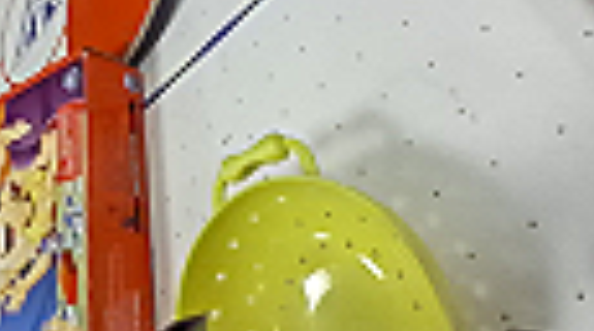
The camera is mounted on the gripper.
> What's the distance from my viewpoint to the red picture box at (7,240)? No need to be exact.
about 31 centimetres
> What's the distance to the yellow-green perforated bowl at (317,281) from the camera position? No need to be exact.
about 21 centimetres
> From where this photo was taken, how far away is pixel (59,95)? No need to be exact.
about 30 centimetres
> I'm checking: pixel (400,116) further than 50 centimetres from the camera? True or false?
false
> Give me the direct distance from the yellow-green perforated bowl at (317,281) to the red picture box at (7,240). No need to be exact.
about 22 centimetres
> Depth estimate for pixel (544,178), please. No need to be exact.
about 17 centimetres
